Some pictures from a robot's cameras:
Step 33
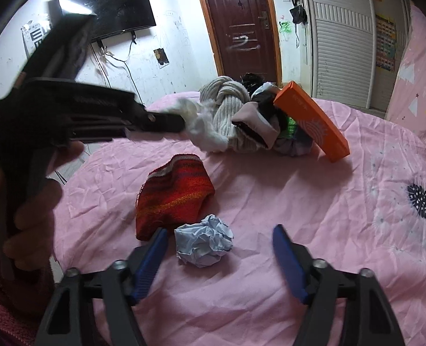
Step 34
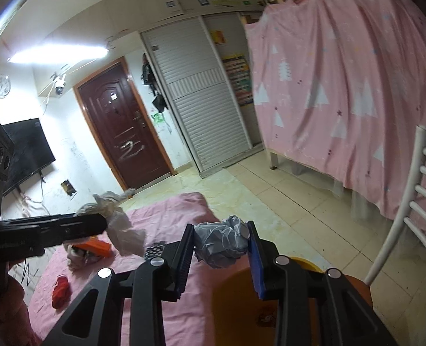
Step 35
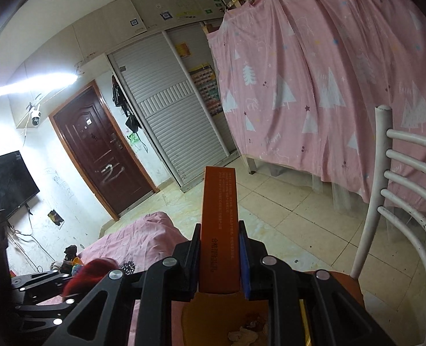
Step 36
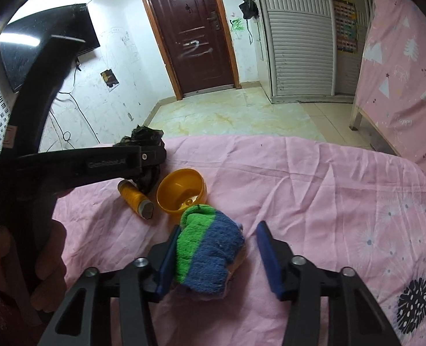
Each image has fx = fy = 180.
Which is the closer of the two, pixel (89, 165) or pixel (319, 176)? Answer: pixel (89, 165)
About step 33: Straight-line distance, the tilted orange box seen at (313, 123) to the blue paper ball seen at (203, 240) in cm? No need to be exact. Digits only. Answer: 14
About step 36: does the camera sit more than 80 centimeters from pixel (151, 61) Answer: Yes.
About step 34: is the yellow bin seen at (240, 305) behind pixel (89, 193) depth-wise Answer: No.
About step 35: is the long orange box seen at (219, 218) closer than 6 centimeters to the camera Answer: No.
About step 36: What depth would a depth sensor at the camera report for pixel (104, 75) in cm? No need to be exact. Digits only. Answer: 123
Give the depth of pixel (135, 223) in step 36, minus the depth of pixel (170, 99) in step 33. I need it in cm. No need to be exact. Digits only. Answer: -22
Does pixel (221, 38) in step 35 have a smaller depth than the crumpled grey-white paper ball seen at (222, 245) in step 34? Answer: No.
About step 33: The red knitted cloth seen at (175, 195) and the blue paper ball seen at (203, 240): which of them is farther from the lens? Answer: red knitted cloth
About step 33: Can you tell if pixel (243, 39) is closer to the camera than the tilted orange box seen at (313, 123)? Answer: No.
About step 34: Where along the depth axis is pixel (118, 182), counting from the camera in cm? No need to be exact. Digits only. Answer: 249
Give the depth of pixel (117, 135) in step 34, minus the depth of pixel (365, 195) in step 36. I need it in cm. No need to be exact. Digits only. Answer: 223
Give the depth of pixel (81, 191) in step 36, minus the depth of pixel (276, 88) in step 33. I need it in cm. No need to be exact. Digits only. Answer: 4
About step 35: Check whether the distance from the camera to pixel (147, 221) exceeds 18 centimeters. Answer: Yes.
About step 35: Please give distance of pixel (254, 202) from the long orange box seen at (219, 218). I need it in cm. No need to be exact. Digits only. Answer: 142
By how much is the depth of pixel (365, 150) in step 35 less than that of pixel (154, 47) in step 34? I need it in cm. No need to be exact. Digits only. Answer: 93
